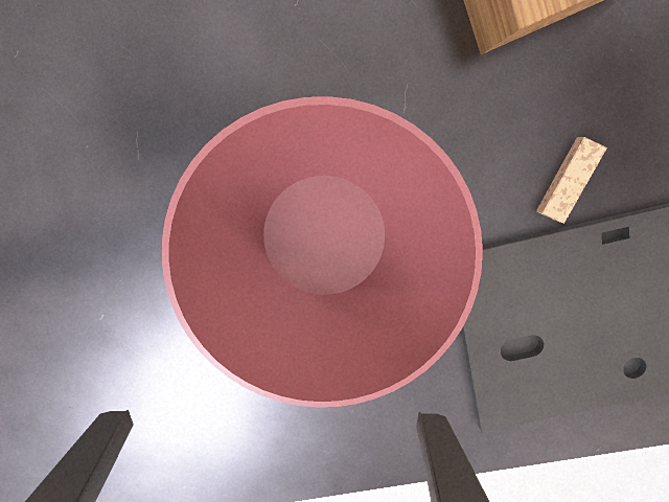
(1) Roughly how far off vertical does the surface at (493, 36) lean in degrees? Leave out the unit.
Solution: 0
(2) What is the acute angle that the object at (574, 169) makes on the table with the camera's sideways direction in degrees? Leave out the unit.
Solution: 66
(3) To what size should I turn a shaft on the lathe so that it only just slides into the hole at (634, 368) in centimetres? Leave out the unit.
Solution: 1.9
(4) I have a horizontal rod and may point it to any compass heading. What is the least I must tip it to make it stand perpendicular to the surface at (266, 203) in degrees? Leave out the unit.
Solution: 38
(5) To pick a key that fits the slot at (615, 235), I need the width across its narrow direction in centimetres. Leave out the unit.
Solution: 0.9
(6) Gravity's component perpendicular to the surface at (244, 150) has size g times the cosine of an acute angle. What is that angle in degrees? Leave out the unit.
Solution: 68
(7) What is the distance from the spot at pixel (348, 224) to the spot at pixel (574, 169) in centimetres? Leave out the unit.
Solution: 17.0
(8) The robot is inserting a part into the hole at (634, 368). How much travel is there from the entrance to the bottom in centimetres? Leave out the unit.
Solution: 0.7
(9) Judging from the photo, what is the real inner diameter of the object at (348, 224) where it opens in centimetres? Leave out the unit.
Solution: 17.7
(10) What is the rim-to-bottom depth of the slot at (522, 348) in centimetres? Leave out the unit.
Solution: 0.9
